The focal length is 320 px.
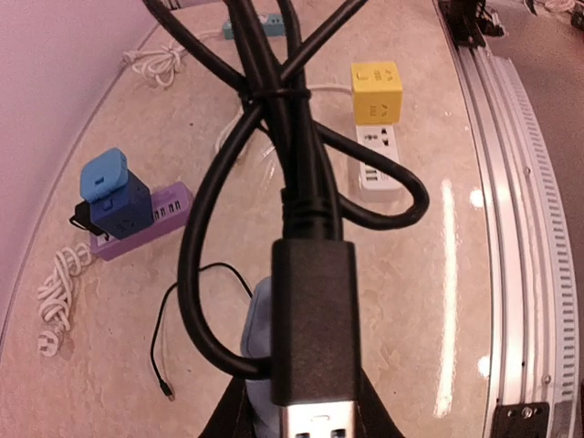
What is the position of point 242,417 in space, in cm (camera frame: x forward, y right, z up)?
(7.2, -1.3, -5.1)

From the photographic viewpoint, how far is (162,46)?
0.643 meters

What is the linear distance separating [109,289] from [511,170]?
0.576 metres

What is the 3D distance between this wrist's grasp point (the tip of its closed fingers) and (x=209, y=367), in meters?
0.271

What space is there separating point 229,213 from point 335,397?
0.358 metres

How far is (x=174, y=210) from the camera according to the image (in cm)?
38.6

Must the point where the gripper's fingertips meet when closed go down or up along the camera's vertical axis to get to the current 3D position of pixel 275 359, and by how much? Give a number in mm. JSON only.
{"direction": "up", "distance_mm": 20}

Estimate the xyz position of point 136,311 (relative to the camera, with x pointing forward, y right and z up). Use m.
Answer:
(0.364, -0.198, -0.116)

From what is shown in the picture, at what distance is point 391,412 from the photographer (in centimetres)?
27.5

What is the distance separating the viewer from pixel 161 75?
54.6 cm

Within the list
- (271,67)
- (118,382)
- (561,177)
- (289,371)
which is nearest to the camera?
(289,371)

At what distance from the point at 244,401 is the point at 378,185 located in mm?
316

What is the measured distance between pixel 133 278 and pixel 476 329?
16.53 inches

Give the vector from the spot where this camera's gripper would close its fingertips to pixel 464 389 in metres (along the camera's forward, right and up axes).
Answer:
(0.177, 0.177, -0.126)

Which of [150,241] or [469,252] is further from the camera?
[150,241]

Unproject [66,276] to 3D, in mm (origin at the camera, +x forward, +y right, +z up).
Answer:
(376, -323, -81)

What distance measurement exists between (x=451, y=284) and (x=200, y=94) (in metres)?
0.493

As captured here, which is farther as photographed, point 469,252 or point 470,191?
point 470,191

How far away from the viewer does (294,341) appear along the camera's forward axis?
65 mm

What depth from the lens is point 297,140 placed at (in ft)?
0.278

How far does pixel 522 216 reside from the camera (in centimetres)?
34.1

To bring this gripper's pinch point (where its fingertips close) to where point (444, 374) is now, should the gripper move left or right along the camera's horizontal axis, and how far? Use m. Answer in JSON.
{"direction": "right", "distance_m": 0.156}

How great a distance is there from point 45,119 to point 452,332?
739 mm

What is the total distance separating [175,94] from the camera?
0.542 m

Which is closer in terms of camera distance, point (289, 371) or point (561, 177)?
point (289, 371)

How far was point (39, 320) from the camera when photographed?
0.375 metres

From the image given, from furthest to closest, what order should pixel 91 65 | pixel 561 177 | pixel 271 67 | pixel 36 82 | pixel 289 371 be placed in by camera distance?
pixel 91 65 → pixel 36 82 → pixel 561 177 → pixel 271 67 → pixel 289 371
